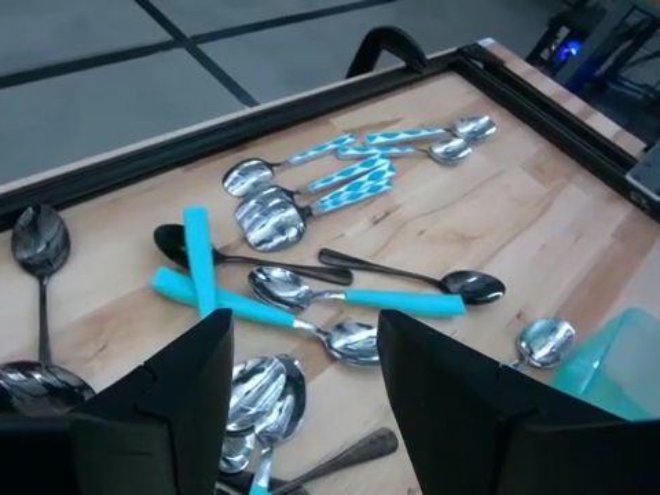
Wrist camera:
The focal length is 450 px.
1. Relative to my fingertips, how far to the side is the dark spoon @ (168, 233)?
(a) right by 86 mm
(b) left by 86 mm
b
2. From this vantage point, how far off is the dark spoon @ (168, 233)?
(a) 526 mm
(b) 344 mm
b
